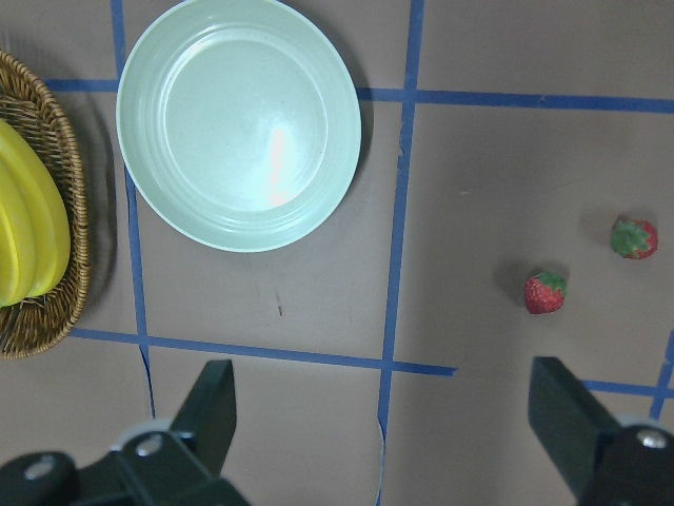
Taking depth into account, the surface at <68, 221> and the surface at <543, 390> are 16.9 inches apart.
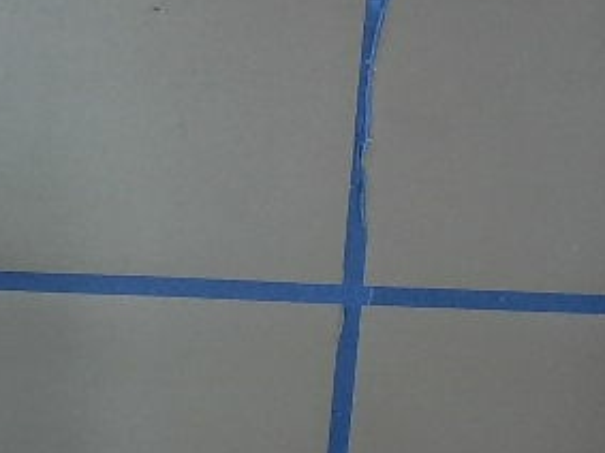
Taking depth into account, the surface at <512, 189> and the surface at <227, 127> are 5.1 inches apart.
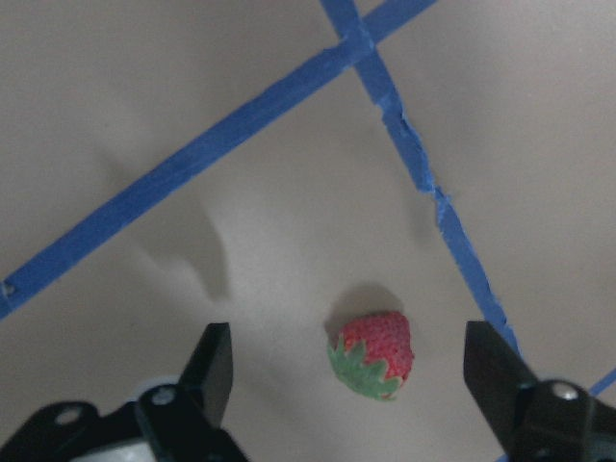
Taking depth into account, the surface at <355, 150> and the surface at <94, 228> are 3.6 inches apart.
